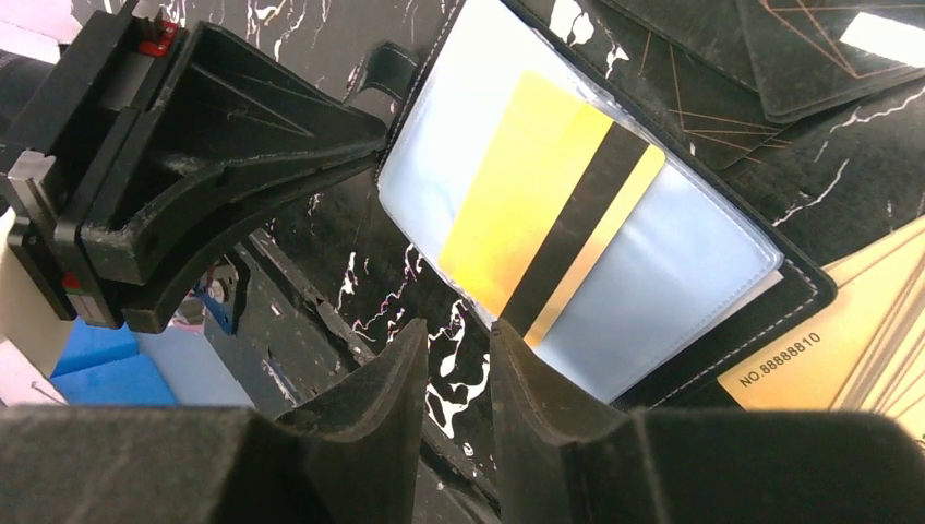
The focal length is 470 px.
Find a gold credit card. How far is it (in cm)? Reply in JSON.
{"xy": [566, 174], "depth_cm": 15.2}
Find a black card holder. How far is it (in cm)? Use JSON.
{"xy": [801, 294], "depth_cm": 12.2}
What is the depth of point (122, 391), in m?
0.513
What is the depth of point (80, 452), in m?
0.032
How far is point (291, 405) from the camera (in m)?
0.336
